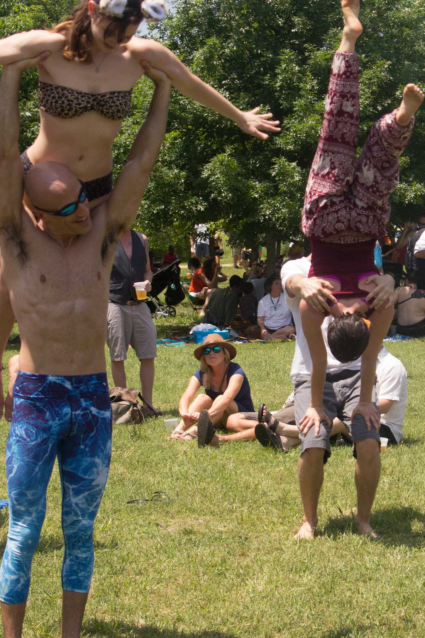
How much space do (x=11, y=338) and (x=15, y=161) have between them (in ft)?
50.0

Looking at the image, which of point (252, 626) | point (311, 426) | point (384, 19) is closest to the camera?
point (252, 626)

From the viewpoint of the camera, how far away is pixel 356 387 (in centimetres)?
708

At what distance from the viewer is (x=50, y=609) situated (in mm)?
4747

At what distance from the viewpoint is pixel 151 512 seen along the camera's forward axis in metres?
6.50

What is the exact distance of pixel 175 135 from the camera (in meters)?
20.0

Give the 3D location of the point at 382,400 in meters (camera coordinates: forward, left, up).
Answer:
(8.38, -1.48, -0.71)

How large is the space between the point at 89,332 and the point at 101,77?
1078mm

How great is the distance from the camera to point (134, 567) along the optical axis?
5.39 metres

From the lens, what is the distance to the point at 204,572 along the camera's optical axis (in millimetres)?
5313

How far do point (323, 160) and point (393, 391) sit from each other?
3593 mm

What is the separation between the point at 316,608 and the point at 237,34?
1702cm

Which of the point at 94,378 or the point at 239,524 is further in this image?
the point at 239,524

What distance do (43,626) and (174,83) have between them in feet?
8.50

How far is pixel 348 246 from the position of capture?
18.2ft

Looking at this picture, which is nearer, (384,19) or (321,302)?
(321,302)

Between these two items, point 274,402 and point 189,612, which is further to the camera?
point 274,402

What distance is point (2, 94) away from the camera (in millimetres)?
3709

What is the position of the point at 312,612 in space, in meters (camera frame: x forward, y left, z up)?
(4.75, -0.48, -1.43)

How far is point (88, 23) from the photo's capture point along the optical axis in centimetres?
376

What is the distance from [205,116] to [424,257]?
28.3ft

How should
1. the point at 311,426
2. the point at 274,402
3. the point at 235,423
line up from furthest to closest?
1. the point at 274,402
2. the point at 235,423
3. the point at 311,426

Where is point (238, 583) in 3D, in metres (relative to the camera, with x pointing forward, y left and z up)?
(5.17, -0.13, -1.41)
